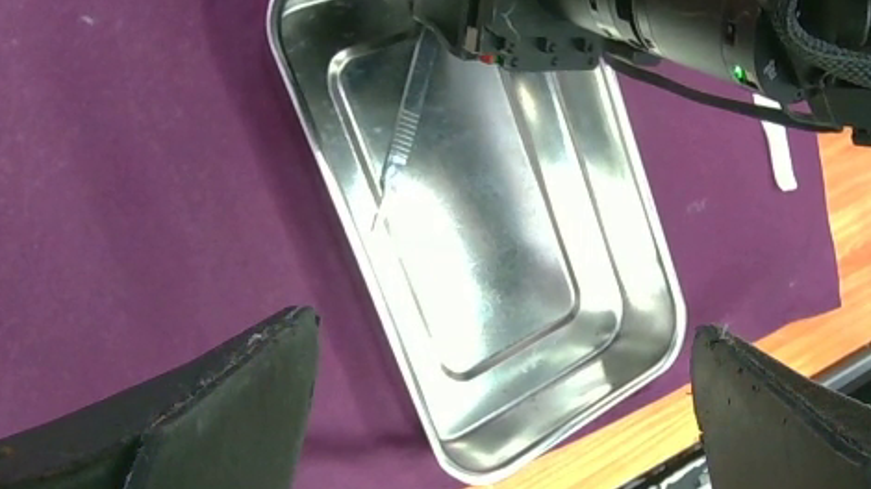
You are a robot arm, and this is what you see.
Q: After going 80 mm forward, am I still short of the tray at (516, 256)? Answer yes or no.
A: yes
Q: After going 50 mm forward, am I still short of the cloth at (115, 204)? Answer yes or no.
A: yes
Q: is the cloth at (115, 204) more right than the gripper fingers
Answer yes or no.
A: no
